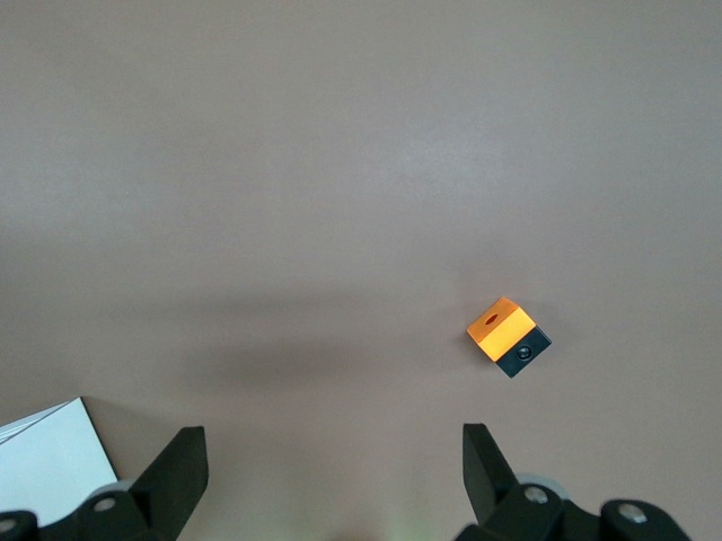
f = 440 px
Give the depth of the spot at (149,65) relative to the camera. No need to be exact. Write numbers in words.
Five hundred eighty-seven millimetres
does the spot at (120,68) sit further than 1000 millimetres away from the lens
No
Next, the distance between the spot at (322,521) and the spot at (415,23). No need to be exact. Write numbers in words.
Seven hundred thirty-four millimetres
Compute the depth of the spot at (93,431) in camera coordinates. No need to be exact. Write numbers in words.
Six hundred forty-seven millimetres
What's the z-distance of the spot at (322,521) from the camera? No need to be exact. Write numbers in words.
Six hundred seventy-two millimetres
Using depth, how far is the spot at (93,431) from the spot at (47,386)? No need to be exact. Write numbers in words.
Ninety-seven millimetres
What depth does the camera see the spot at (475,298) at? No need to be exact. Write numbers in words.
Six hundred seventeen millimetres
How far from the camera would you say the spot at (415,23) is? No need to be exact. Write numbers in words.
Five hundred seventy millimetres
